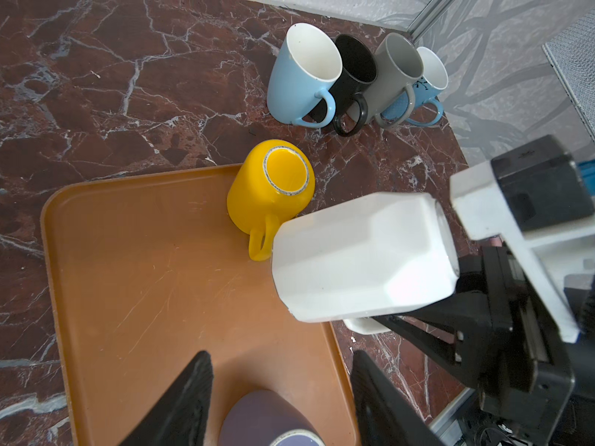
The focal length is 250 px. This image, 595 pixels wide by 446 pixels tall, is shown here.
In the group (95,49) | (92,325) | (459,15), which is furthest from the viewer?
(459,15)

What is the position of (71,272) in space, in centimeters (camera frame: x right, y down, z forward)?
(-21.9, 4.5, 22.9)

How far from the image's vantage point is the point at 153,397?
0.769 feet

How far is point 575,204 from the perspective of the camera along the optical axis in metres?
0.116

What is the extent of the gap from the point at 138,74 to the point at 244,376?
0.375 meters

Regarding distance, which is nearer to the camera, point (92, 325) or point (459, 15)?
point (92, 325)

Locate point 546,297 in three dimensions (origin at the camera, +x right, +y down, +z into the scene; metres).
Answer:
(0.124, 0.035, 0.133)

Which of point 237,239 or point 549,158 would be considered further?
point 237,239

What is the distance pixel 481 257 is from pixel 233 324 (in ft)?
0.799

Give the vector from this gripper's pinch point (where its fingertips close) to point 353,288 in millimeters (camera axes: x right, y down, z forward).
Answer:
(41, -12, 65)

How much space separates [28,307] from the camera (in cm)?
21.1

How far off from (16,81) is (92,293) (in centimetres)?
23.3

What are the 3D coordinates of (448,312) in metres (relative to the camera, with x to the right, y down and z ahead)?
(0.094, 0.052, 0.163)

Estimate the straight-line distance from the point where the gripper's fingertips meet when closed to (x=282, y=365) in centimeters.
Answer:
23.3

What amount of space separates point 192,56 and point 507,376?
1.512ft

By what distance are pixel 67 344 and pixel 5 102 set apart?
0.242 meters

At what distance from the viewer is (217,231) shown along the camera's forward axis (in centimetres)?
30.5

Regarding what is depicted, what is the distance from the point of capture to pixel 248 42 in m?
0.413

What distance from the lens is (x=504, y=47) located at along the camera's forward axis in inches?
23.39

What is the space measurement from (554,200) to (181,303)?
0.297 m

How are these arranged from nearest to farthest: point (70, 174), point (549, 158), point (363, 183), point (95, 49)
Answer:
point (549, 158) → point (70, 174) → point (95, 49) → point (363, 183)

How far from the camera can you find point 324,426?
0.304 metres

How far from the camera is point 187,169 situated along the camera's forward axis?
0.312 metres

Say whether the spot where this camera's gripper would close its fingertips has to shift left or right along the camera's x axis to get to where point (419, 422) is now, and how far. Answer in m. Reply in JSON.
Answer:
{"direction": "right", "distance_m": 0.037}

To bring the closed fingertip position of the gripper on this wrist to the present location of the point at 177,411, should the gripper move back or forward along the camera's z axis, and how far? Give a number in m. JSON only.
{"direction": "back", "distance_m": 0.030}

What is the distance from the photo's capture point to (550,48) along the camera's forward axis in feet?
1.540

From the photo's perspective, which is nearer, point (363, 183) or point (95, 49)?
point (95, 49)
